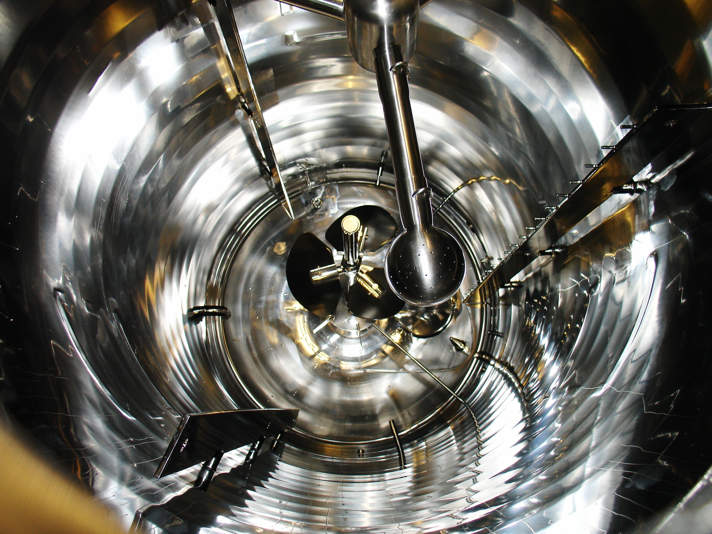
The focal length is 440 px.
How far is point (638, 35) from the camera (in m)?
1.185
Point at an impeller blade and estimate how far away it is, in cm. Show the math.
Position in the image: (302, 278)
Opposite edges: (300, 235), (323, 317)
Apparent size = sqrt((323 - 300)^2 + (317 - 235)^2) = 85 px
Real size: about 37.3 cm
Depth = focal length * real size / apparent size = 440 * 37.3 / 85 = 193.1 cm
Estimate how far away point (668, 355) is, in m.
1.036
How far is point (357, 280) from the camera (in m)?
1.903
